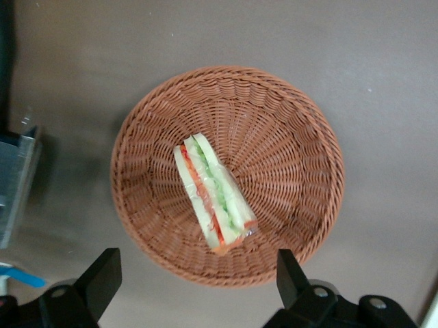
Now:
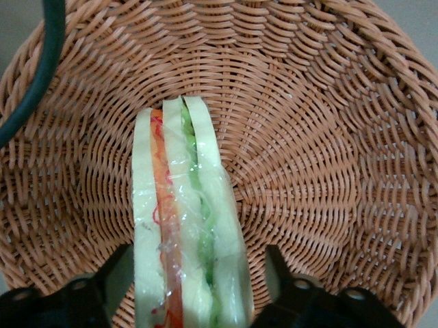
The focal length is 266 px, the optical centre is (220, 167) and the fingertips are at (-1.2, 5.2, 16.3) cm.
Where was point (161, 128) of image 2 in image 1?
[187, 154]
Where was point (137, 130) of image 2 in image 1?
[177, 157]
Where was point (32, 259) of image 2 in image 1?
[130, 207]
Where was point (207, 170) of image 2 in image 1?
[213, 167]
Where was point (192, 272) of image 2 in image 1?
[217, 208]
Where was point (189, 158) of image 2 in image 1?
[204, 164]
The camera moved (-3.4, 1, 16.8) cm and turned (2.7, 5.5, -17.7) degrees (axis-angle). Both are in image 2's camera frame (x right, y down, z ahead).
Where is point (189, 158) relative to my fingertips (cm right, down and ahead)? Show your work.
Match in image 1: (204, 164)
Lens distortion: small, but the parallax is too slight for a reliable depth
Depth ~ 14.5 cm
Right of the camera = (x - centre x) * depth / focal length = (189 - 220) * 14.5 / 266 = -1.7 cm
Down from the camera = (y - centre y) * depth / focal length = (158 - 167) * 14.5 / 266 = -0.5 cm
Offset = (right, down, depth) - fingertips = (-1.7, -0.5, 14.5) - (-1.2, 5.2, 16.3) = (-0.5, -5.7, -1.8) cm
Between the fingers? no
